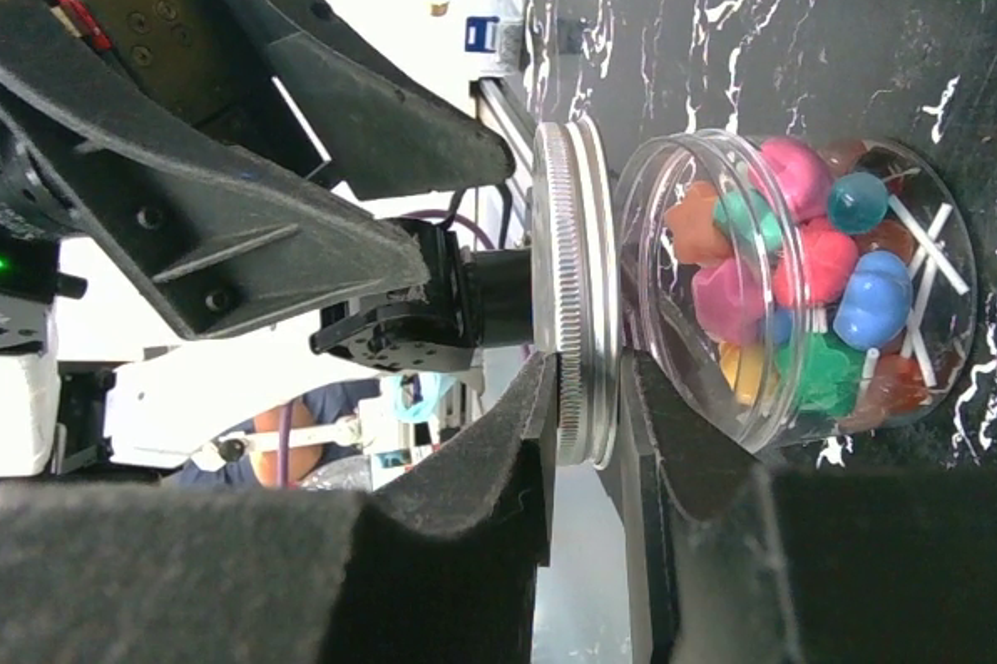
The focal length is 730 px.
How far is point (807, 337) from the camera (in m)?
0.170
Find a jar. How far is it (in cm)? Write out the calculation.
Pixel: (800, 311)
Edges: (788, 137), (807, 441)
Span in the image = sqrt((807 - 788)**2 + (441 - 137)**2) = 305 px
True span ~ 7.7 cm
Distance from the camera = focal length * true span / span in the image = 730 * 7.7 / 305 = 18.4 cm
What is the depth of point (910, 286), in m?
0.166
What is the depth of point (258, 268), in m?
0.205
